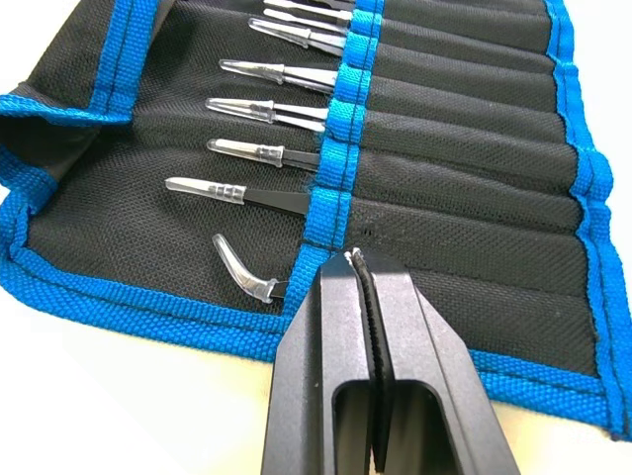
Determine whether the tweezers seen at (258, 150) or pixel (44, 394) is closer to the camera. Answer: Pixel (44, 394)
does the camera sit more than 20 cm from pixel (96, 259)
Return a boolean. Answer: False
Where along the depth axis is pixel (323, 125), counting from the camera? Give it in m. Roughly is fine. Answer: Approximately 0.12 m
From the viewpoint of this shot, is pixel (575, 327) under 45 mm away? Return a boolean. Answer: False
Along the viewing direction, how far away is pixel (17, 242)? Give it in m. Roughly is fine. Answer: Approximately 0.10 m
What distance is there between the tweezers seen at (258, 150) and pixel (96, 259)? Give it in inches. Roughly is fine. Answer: Approximately 2 in
